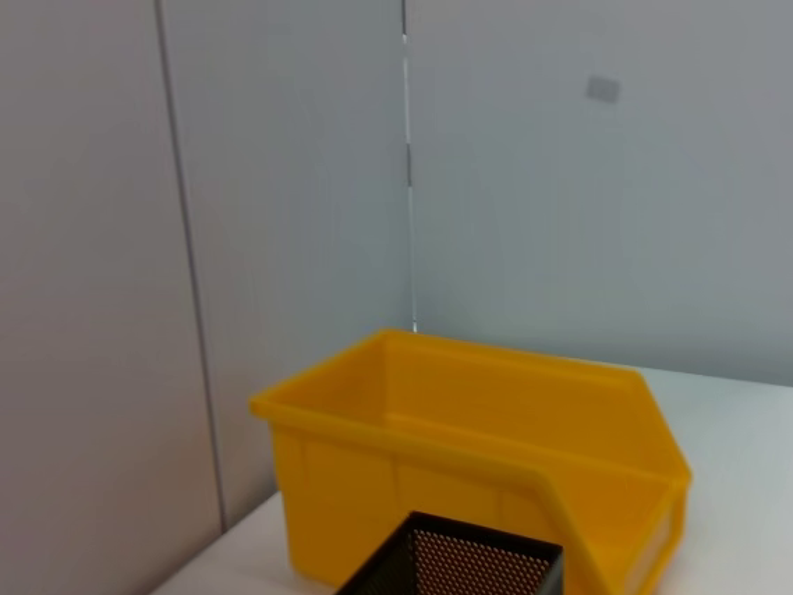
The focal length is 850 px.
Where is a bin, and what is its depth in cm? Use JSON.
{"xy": [474, 474], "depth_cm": 41.5}
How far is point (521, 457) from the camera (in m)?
0.55
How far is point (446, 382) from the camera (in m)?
0.56
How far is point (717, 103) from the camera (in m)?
0.78
